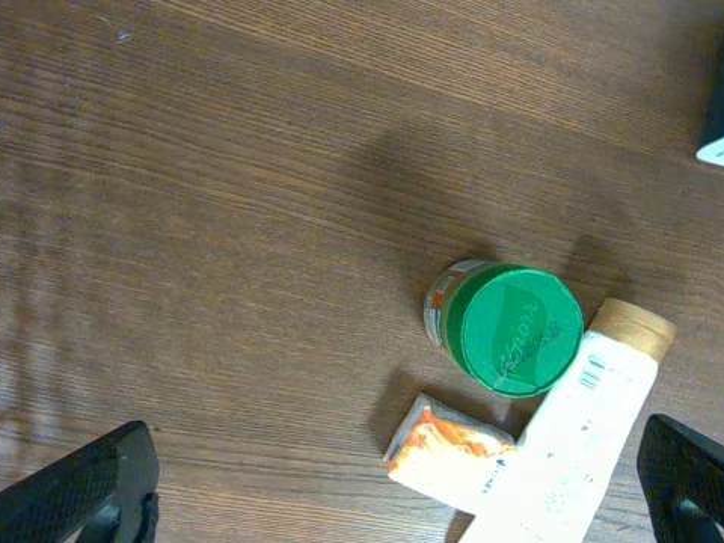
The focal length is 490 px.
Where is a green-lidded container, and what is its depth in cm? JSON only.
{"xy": [501, 309], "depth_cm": 24.1}
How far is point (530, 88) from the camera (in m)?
0.324
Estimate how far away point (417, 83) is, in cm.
31.1
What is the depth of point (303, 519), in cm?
31.7
